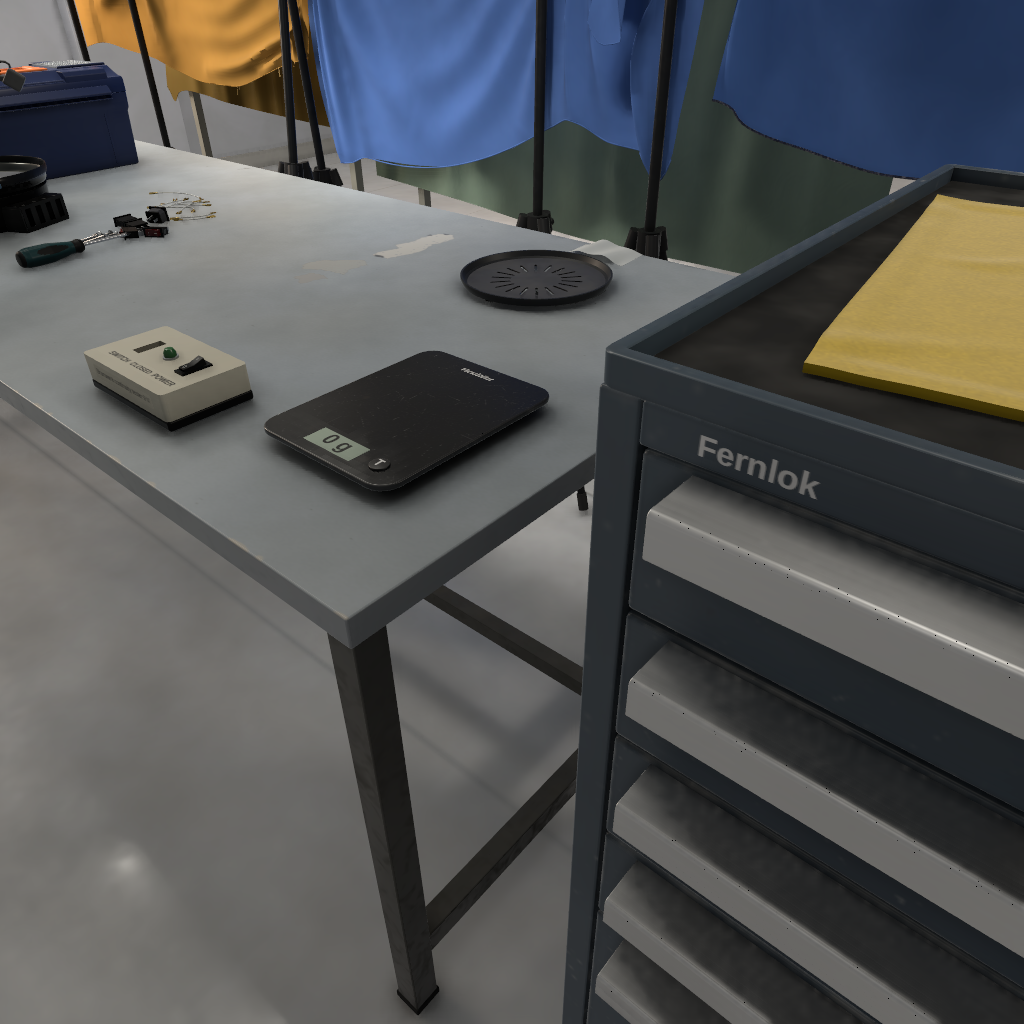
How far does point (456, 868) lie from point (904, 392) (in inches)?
41.72

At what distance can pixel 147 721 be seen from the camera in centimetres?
139.5

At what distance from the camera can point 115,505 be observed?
1956mm

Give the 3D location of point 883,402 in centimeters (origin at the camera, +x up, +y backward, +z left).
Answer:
(4.2, -30.3, -14.4)

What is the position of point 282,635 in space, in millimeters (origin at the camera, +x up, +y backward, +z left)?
(-248, -1570, 461)

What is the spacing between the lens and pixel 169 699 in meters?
1.436

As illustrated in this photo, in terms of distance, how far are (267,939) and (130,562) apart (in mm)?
987

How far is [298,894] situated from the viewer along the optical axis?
1.133 metres

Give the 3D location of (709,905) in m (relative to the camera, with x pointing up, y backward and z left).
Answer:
(-0.229, -0.456, -0.115)

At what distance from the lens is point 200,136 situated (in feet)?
10.345

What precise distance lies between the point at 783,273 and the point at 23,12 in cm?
500.5

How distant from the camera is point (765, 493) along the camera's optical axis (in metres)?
0.304

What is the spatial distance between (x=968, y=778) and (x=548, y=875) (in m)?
0.965

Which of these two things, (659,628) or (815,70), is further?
(815,70)

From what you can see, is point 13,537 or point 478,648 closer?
point 478,648

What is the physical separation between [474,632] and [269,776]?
470mm

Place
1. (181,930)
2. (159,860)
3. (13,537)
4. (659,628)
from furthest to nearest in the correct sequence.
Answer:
(13,537) > (159,860) > (181,930) > (659,628)

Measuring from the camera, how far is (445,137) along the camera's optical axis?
6.164ft

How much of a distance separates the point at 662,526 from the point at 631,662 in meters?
0.125

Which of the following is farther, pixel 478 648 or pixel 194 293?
pixel 478 648

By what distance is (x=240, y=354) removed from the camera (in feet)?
2.831

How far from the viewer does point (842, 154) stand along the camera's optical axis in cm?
137.8

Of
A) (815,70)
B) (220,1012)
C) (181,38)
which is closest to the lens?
(220,1012)
